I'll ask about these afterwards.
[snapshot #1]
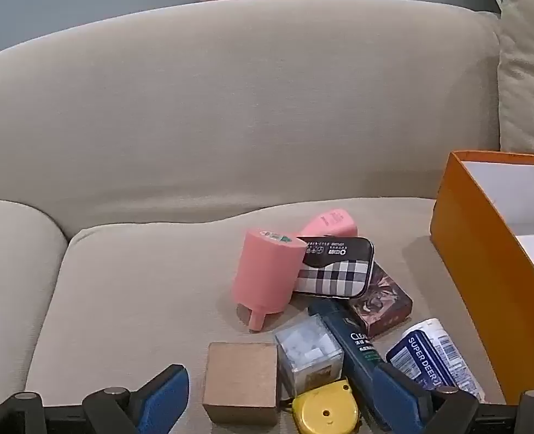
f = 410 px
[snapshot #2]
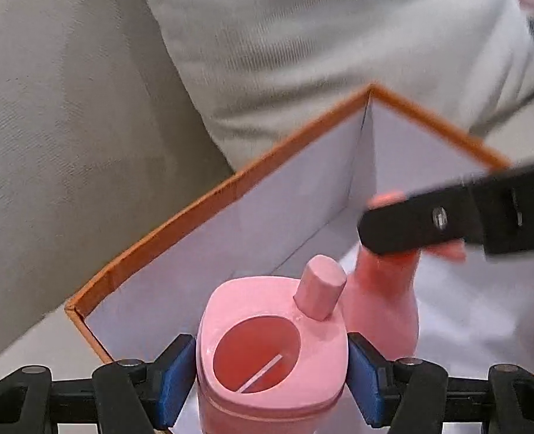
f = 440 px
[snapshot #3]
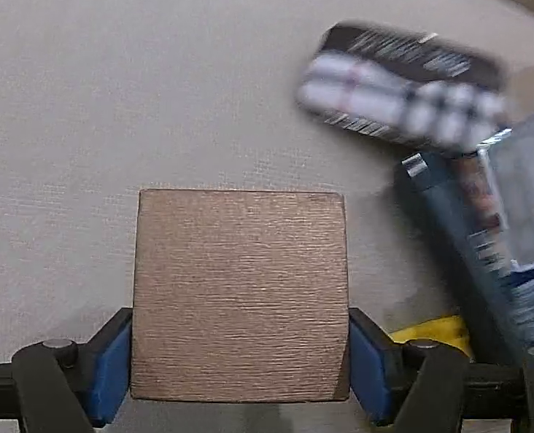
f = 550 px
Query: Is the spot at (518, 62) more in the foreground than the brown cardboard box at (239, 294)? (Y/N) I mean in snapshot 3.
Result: N.
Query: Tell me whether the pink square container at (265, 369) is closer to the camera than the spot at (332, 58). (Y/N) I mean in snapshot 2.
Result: Y.
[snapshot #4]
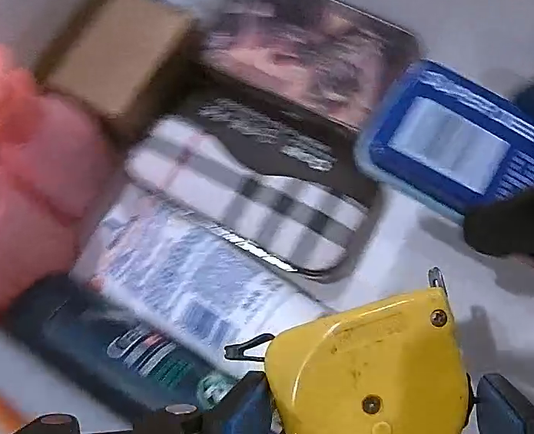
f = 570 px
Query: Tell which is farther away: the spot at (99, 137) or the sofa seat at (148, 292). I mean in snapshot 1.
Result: The spot at (99, 137).
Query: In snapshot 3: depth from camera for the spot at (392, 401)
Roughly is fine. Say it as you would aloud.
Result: One hundred two millimetres.
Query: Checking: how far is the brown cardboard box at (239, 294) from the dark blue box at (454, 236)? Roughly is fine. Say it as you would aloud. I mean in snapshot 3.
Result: One hundred thirty-six millimetres.
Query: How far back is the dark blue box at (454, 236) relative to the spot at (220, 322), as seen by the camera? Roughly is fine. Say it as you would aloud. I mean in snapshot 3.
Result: One hundred two millimetres.
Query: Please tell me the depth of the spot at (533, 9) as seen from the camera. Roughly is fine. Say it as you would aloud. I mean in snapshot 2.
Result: Six hundred fourteen millimetres.
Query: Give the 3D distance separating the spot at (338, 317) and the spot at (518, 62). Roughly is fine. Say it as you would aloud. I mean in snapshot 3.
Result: Three hundred twenty-eight millimetres.
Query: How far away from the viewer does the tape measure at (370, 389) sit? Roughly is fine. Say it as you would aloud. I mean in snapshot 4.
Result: One hundred twenty-four millimetres.
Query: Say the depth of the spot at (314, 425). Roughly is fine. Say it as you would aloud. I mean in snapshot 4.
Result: One hundred twenty-four millimetres.
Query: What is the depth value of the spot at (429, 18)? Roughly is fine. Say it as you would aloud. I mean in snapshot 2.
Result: Three hundred twenty-seven millimetres.
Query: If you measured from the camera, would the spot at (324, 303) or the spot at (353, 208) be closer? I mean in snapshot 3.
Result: The spot at (324, 303).
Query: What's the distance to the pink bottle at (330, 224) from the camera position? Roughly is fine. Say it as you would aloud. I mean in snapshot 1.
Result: Four hundred seventeen millimetres.
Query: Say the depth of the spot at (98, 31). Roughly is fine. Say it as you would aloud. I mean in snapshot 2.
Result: Two hundred eighty-four millimetres.
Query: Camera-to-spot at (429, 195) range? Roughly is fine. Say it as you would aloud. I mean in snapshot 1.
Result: Five hundred sixty-four millimetres.
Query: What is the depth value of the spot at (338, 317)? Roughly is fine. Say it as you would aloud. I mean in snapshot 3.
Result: One hundred thirty-eight millimetres.
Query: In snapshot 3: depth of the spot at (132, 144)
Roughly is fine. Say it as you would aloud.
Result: Two hundred sixty-four millimetres.
